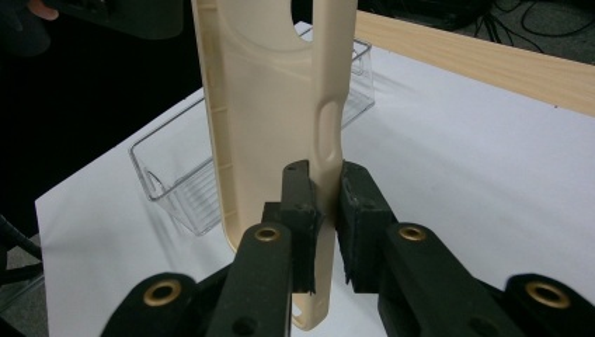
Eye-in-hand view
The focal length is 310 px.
Of point <493, 176> and point <80, 261>, nearest the camera position is point <493, 176>.
Checking point <564, 240> against point <302, 266>, the farther from the camera turns out to be point <564, 240>.
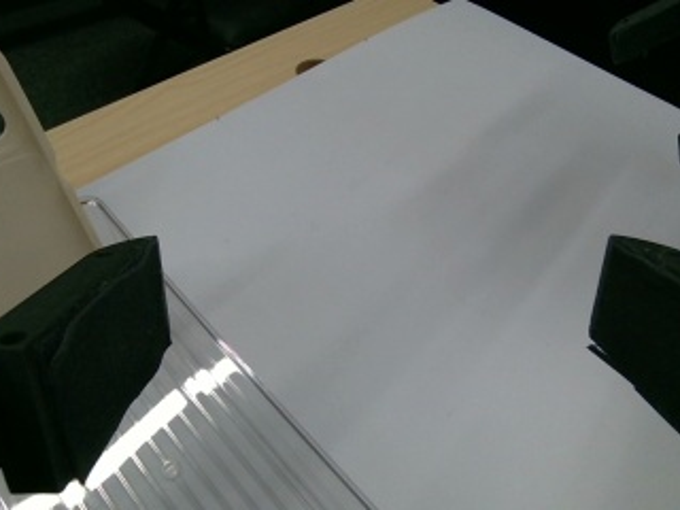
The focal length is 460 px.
Of point <647, 362> and point <576, 98>, nearest the camera position is point <647, 362>.
Checking point <253, 451> against point <530, 341>, the farther from the camera turns out to be point <530, 341>.
